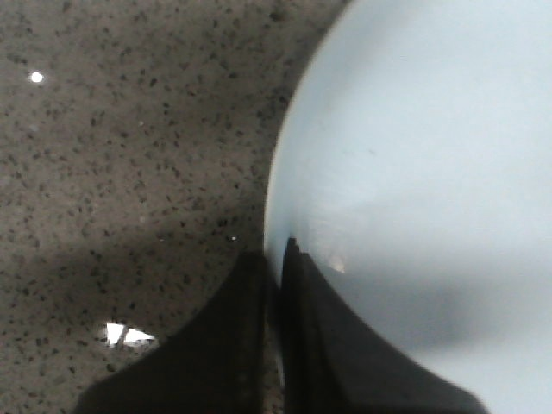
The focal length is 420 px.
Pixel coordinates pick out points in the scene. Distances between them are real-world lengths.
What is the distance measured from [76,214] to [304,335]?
0.09m

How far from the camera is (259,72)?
13.5 cm

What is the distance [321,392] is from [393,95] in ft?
0.33

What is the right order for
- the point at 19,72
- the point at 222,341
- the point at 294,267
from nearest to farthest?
the point at 222,341 < the point at 294,267 < the point at 19,72

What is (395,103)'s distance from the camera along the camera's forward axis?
13.8cm

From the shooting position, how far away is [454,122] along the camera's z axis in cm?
14.0

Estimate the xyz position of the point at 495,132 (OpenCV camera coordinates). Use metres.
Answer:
(0.072, -0.018, 0.141)

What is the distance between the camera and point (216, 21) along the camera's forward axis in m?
0.13

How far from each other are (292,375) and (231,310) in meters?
0.02

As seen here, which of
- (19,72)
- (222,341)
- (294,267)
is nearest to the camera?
(222,341)

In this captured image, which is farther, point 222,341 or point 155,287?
point 155,287

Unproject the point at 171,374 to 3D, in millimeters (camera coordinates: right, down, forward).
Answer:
(-16, 27, 63)

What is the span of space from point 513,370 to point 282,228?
0.09 m

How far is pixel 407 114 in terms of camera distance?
13.9cm

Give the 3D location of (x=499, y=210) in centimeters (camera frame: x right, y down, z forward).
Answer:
(7.4, 0.8, 14.1)

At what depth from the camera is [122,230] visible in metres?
0.13

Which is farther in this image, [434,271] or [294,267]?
[434,271]

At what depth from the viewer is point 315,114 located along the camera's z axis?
0.14 metres

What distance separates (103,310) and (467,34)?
144mm

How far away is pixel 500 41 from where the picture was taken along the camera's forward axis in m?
0.14

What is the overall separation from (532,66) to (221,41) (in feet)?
0.34

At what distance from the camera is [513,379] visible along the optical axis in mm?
139
